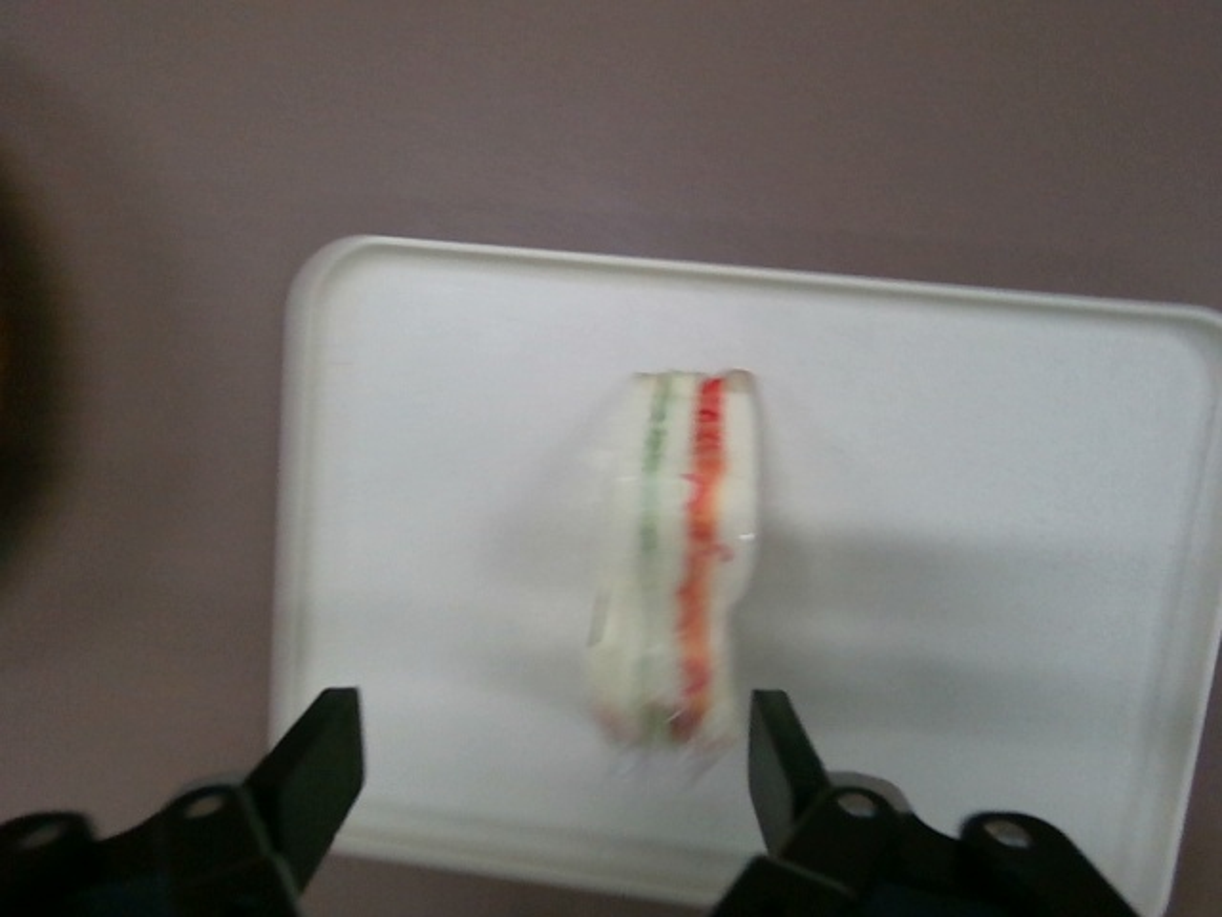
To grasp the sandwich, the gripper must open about 5.7 cm.
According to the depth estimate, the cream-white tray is 31.4 cm from the camera.
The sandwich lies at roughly 25.7 cm from the camera.
